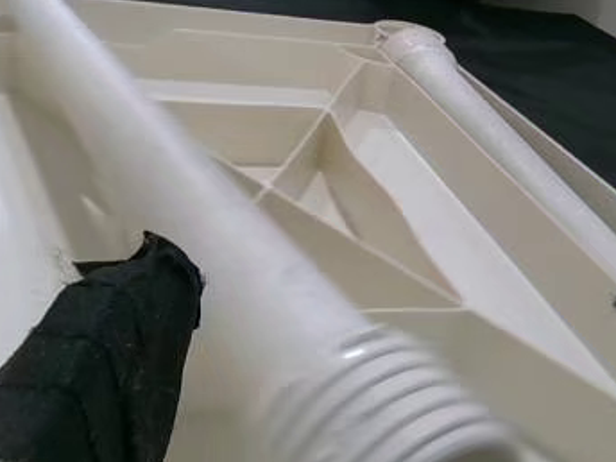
Give the depth of the surface at 369,58 relative to the camera.
=> ~0.464 m
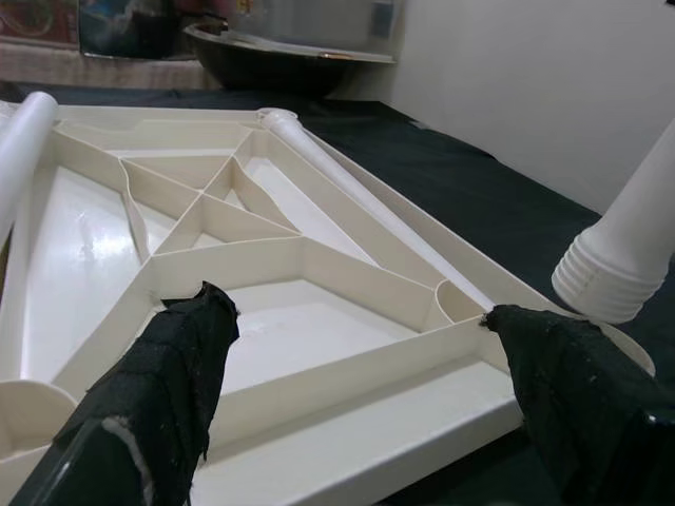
Give the depth of the surface at 190,368 relative to the camera.
=> ~0.076 m
